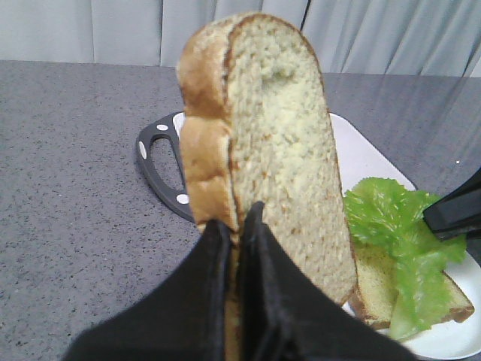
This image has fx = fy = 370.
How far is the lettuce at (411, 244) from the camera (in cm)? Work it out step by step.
True size ≈ 13.6 cm
Edge pixels: (386, 179), (440, 319)
Size in the image = √((440 - 386)² + (319 - 179)²) = 150 px
Distance from the camera = focal length × true size / size in the image = 370 × 13.6 / 150 = 33.5 cm
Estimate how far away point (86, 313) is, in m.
0.293
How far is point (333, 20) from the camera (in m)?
0.773
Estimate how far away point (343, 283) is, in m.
0.191
